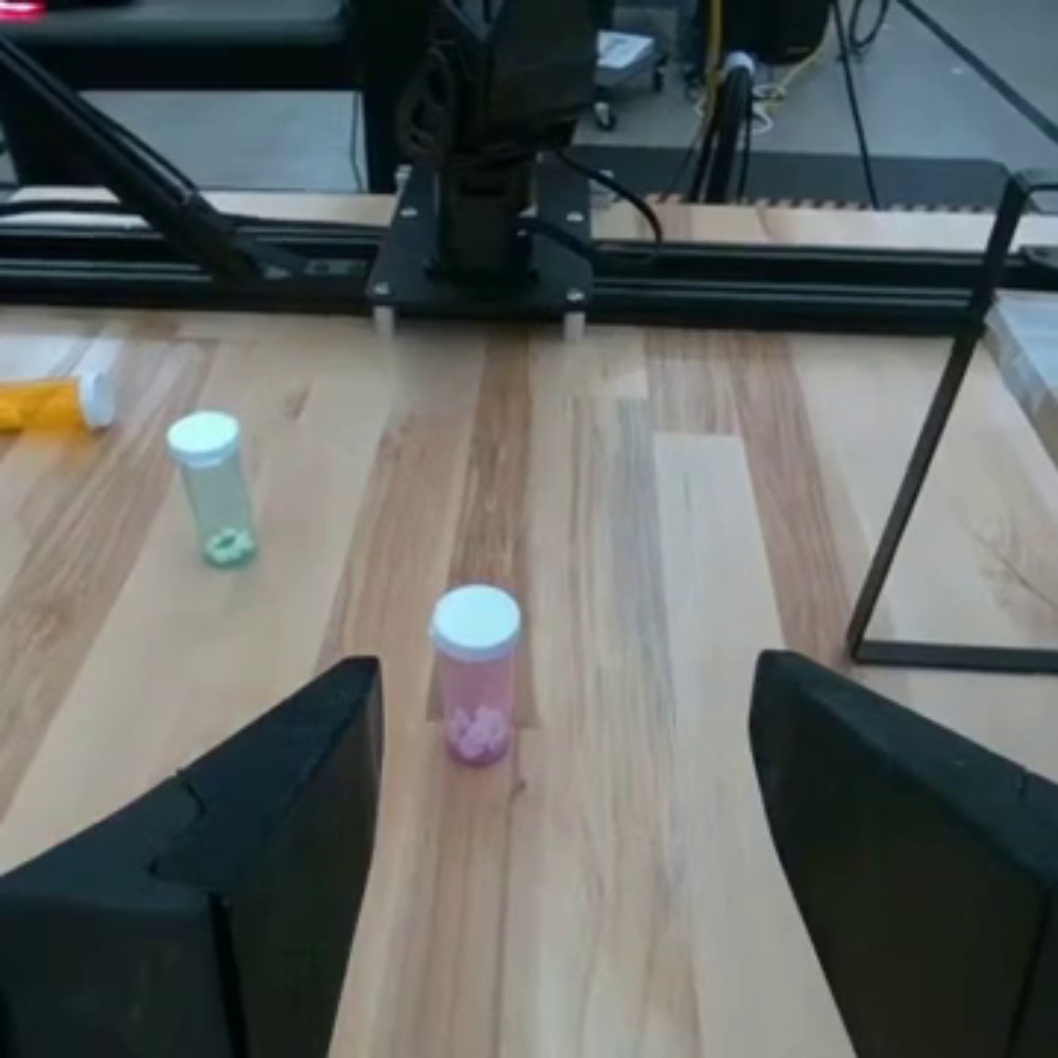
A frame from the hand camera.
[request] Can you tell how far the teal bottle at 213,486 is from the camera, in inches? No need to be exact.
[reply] ~14 inches
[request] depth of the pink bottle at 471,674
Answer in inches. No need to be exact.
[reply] ~11 inches
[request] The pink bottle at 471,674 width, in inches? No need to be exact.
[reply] ~1 inch
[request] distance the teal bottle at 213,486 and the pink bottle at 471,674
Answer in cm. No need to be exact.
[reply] ~14 centimetres
